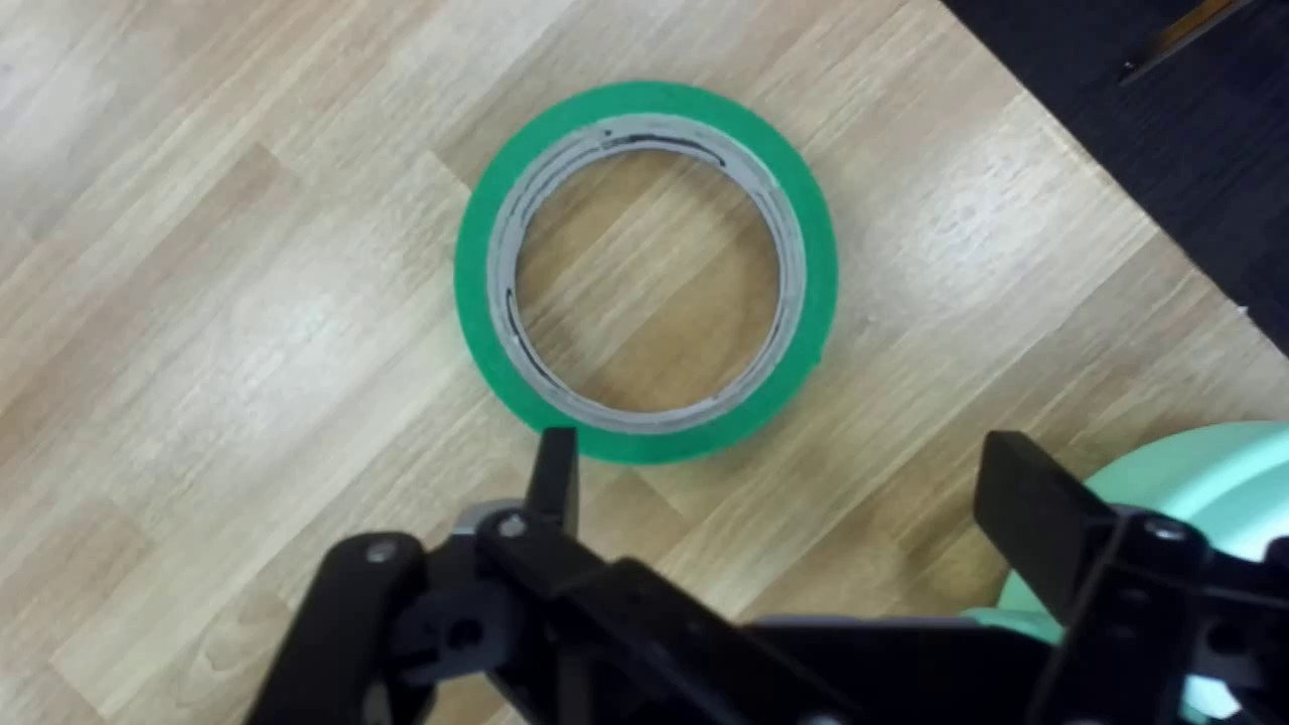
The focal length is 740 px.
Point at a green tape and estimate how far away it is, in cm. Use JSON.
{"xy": [624, 117], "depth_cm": 19.2}
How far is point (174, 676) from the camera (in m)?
0.229
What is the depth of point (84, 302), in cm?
22.5
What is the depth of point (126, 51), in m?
0.221
